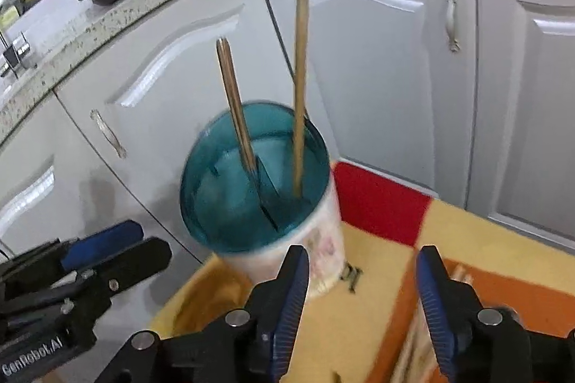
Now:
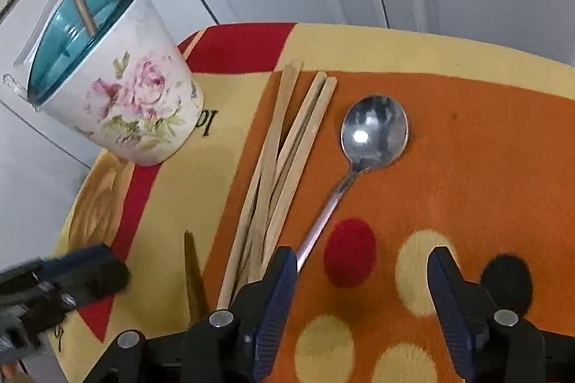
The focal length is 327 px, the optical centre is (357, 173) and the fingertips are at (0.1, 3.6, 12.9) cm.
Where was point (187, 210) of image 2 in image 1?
[336, 357]
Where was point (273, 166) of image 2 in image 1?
[422, 344]
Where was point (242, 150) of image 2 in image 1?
[390, 320]
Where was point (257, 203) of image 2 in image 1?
[408, 371]
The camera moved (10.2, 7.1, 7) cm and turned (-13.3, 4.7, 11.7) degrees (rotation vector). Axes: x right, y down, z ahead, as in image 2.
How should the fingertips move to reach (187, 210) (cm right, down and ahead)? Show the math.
In image 1: (336, 357)
Lens distortion: too large to triangulate
Estimated depth ≈ 20.2 cm
Right of the camera ≈ -11.6 cm
Down from the camera ≈ 2.5 cm
From the fingertips = (right, down, depth) − fingertips = (-11.6, 2.5, 20.2) − (0.1, 3.6, 12.9) = (-11.7, -1.1, 7.3) cm
Is that point where the fingertips would close? no
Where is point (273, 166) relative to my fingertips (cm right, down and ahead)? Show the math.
In image 1: (422, 344)
Lens distortion: too large to triangulate
Estimated depth ≈ 19.0 cm
Right of the camera = (x − centre x) × depth ÷ focal length = (273 − 357) × 19.0 ÷ 327 = -4.9 cm
Down from the camera = (y − centre y) × depth ÷ focal length = (166 − 173) × 19.0 ÷ 327 = -0.4 cm
From the fingertips = (right, down, depth) − fingertips = (-4.9, -0.4, 19.0) − (0.1, 3.6, 12.9) = (-5.0, -4.0, 6.1) cm
Is that point where the fingertips would close? no
